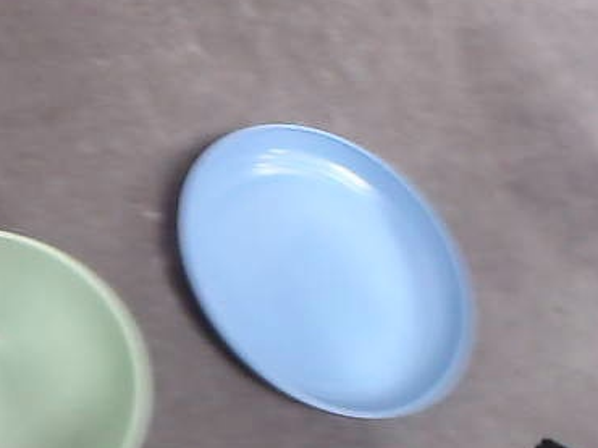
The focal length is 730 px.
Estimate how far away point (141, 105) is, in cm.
47.5
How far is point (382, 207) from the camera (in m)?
0.520
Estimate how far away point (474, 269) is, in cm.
54.6
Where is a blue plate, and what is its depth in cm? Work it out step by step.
Pixel: (322, 267)
Edges: (205, 151), (446, 392)
Size in pixels = sqrt((446 - 205)^2 + (392 - 151)^2) = 341 px
Actual size: about 20.7 cm
Depth = focal length * actual size / size in pixels = 730 * 20.7 / 341 = 44.3 cm
